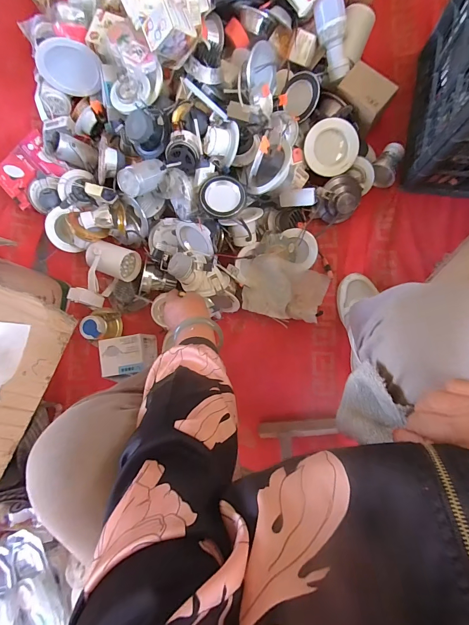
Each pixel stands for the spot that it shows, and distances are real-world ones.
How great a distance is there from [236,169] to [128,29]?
12.93 inches

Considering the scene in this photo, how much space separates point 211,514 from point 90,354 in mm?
701

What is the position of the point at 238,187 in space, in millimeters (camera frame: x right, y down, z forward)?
(9, -248, 643)

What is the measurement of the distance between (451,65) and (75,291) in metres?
0.866

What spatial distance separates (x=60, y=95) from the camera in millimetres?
794

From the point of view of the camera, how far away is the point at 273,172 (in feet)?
2.046

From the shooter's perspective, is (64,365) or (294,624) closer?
(294,624)

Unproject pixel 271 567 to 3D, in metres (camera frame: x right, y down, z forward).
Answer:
(0.019, 0.132, 0.168)

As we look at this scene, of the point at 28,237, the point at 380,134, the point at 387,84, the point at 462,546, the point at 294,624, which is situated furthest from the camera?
the point at 28,237

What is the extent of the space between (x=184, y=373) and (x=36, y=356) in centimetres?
28.2

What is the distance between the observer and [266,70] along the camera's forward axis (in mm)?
647

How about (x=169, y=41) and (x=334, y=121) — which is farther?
(x=334, y=121)

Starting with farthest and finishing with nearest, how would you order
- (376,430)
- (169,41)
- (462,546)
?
(169,41) → (376,430) → (462,546)

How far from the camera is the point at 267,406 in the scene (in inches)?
29.64

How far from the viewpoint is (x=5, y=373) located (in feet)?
1.539

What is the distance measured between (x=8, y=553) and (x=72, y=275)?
1.935 feet

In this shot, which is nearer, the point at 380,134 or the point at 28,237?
the point at 380,134

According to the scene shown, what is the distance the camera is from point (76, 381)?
0.829 m

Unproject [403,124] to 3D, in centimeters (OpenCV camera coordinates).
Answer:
(40.1, -44.6, 77.0)

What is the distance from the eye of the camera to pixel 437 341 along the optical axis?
0.954ft

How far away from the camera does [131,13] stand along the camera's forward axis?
702mm

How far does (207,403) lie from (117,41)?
721mm

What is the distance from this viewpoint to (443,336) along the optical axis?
28.9 centimetres
